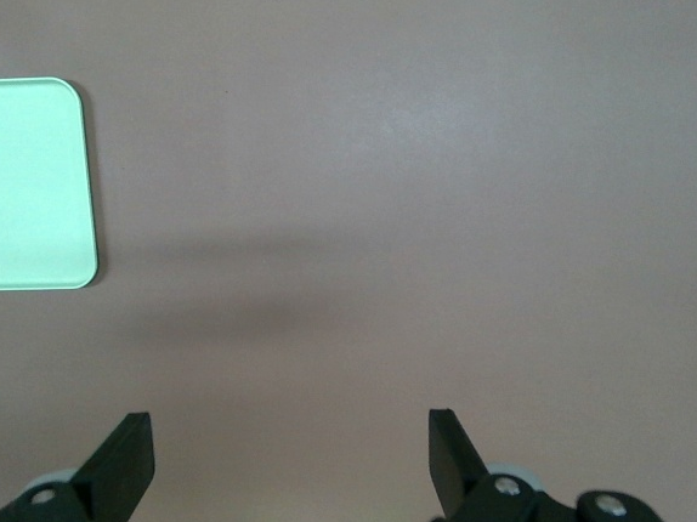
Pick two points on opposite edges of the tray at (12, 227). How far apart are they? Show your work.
Real size ≈ 26.8 cm
Opposite edges: (10, 79), (14, 289)
Size in pixels = √((14 - 10)² + (289 - 79)²) = 210 px
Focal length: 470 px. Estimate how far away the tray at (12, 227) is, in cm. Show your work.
Depth = focal length · real size / size in pixels = 470 · 26.8 / 210 = 60.0 cm
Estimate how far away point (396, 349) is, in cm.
61.5
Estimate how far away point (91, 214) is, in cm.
60.0
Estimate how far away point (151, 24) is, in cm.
56.4
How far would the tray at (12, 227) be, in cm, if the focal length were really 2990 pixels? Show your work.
Depth = focal length · real size / size in pixels = 2990 · 26.8 / 210 = 381.6 cm
